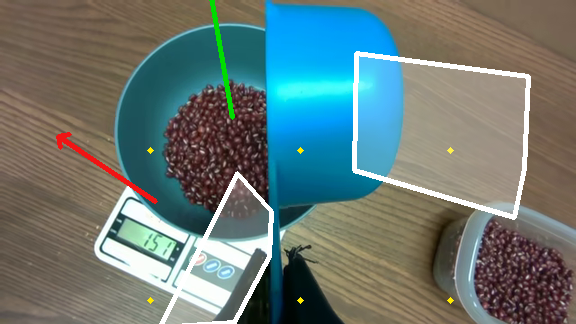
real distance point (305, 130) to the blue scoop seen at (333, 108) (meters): 0.011
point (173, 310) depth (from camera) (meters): 0.274
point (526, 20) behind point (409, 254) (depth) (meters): 0.095
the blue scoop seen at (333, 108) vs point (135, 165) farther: point (135, 165)
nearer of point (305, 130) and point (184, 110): point (305, 130)
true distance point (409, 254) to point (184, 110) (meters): 0.277
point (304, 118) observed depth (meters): 0.091
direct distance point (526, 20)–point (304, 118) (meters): 0.506
